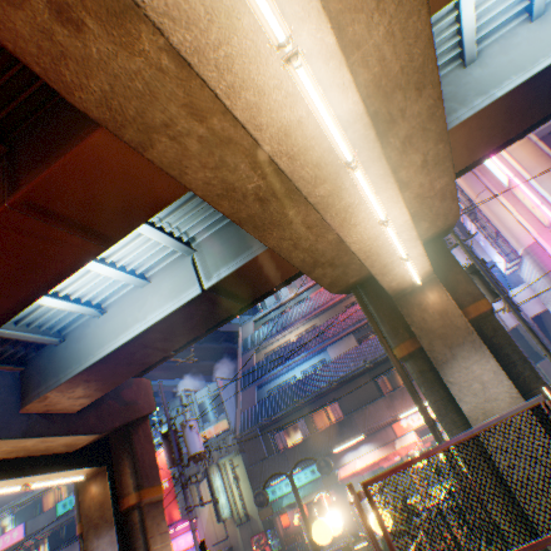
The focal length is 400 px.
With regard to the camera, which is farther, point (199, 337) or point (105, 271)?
point (199, 337)

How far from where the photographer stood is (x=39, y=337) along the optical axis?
40.0 ft

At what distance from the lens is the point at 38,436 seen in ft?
42.3

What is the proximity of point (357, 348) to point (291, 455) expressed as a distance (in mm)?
7650

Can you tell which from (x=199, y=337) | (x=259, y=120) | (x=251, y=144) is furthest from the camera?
(x=199, y=337)

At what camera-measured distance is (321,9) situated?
157 inches

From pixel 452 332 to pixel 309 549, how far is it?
58.9 feet

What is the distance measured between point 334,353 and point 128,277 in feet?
68.3

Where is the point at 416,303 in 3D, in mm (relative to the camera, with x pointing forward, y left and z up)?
(12712, -4441, -827)

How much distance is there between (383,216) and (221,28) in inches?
215

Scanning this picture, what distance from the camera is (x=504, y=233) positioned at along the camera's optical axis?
82.2 ft

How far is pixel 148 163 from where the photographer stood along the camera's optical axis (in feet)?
22.0

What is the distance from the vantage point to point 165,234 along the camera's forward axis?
10.4 metres

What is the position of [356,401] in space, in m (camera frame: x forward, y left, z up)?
(26.31, -5.14, -7.81)

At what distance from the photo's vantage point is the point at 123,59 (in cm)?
430

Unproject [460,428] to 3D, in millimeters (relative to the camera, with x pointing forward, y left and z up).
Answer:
(11695, -5187, -4225)

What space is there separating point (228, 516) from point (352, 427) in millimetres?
11290

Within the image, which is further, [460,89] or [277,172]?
[460,89]

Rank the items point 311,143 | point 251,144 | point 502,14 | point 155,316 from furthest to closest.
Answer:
point 155,316 > point 502,14 > point 251,144 > point 311,143

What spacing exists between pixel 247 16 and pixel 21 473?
15143 mm

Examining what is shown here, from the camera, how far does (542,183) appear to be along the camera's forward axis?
24152mm

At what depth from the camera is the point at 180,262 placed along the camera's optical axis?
11.7m

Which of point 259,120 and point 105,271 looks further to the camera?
point 105,271
